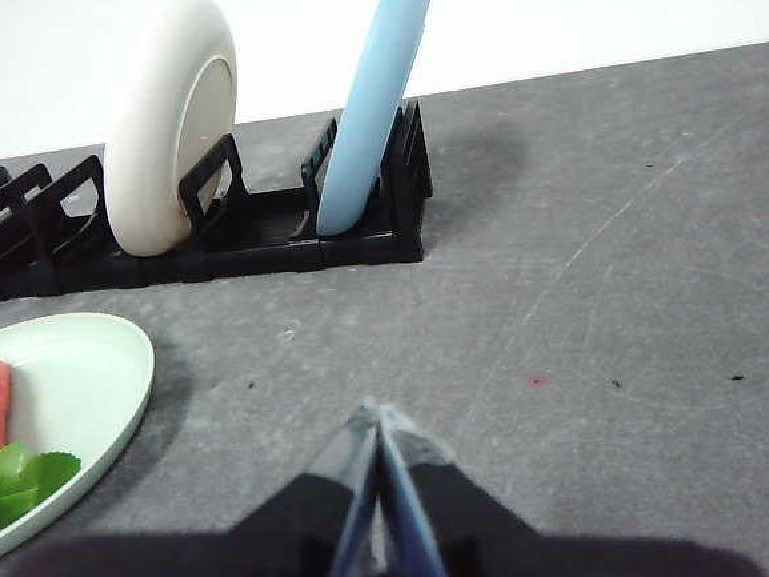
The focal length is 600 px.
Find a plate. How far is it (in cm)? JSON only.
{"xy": [391, 47], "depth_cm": 33.5}
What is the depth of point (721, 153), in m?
0.462
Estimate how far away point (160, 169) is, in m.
0.391
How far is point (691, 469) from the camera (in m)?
0.245
